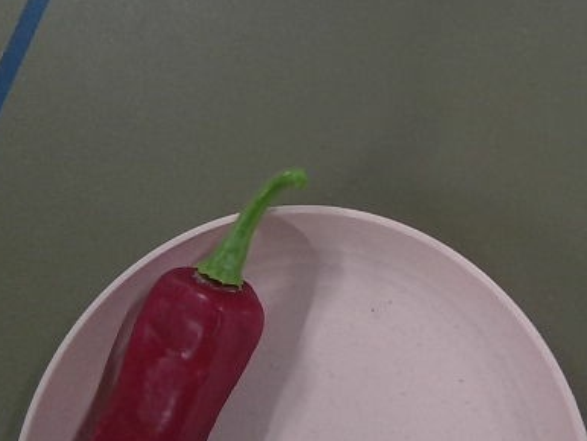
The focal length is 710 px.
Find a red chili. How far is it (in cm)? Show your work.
Position in the image: (193, 338)
Endpoints: (138, 318), (246, 363)
Apparent size = sqrt((246 - 138)**2 + (363 - 318)**2) = 117 px
Physical size ~ 4.1 cm
Depth = focal length * physical size / apparent size = 710 * 4.1 / 117 = 24.9 cm
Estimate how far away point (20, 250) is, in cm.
30.3
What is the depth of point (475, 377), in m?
0.258
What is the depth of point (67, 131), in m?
0.314
